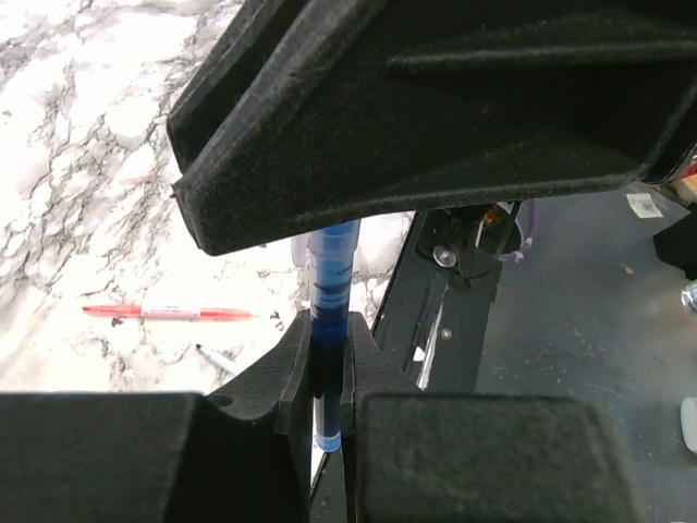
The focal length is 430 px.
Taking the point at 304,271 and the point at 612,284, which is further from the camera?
the point at 612,284

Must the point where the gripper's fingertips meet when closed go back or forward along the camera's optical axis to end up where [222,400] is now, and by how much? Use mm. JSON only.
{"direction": "back", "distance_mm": 77}

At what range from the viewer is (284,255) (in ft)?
1.46

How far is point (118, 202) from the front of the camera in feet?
1.34

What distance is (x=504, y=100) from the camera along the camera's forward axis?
7.0 cm

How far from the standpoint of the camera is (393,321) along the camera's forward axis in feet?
1.49

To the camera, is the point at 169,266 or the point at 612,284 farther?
the point at 612,284

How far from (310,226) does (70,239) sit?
1.294ft

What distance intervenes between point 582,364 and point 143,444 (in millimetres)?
579

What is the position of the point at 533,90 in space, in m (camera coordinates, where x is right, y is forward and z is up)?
(0.030, 0.071, 0.029)

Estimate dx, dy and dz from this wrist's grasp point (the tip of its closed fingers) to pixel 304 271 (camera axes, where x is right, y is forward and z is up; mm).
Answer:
(-43, 296, 14)

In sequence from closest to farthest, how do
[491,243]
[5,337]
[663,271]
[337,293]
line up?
[337,293], [5,337], [491,243], [663,271]

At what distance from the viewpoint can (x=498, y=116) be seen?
0.07 m

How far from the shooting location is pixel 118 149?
43.5 cm

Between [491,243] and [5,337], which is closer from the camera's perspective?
[5,337]

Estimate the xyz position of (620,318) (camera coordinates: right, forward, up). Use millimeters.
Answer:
(367, 579, -71)

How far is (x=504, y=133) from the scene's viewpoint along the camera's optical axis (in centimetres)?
7.5

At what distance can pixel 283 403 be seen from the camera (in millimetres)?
72

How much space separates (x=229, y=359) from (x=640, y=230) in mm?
679

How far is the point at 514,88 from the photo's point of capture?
69 millimetres

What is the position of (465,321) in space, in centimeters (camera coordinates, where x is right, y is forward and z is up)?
(12.9, 48.4, -6.2)

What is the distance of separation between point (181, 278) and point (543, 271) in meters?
0.45

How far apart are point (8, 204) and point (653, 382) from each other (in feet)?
2.44

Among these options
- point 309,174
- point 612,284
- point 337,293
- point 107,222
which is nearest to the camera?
point 309,174

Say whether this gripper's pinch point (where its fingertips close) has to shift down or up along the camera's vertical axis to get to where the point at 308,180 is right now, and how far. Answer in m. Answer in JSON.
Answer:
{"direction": "up", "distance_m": 0.032}

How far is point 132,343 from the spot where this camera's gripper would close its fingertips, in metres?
0.28
